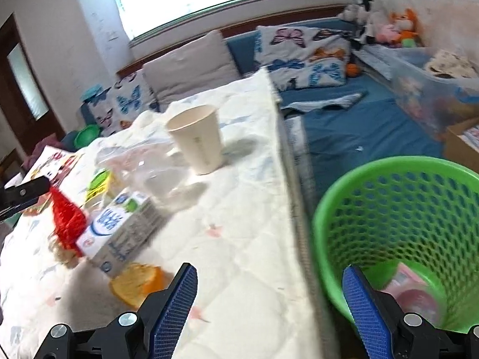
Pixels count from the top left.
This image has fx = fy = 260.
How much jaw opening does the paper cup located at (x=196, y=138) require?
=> around 6.2 cm
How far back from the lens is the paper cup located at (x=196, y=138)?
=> around 31.7 cm
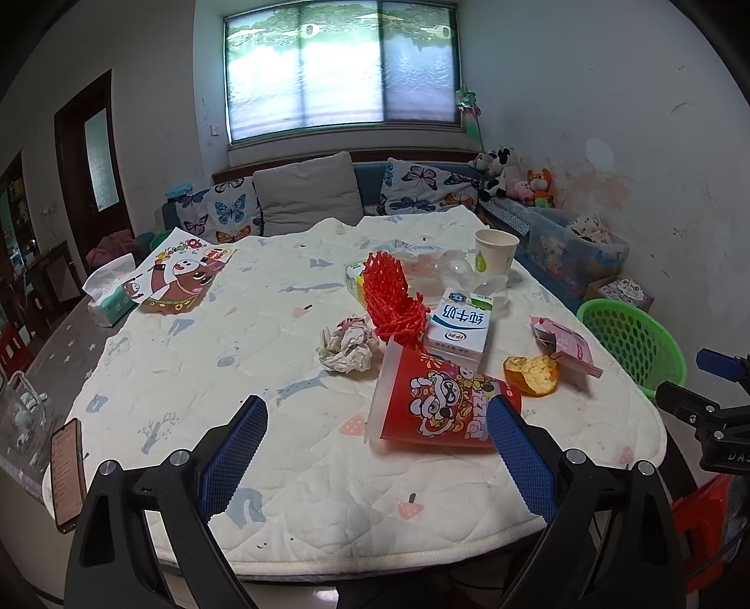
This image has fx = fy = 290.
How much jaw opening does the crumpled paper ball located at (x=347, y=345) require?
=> around 6.1 cm
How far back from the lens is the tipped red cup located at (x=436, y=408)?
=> around 19.2 cm
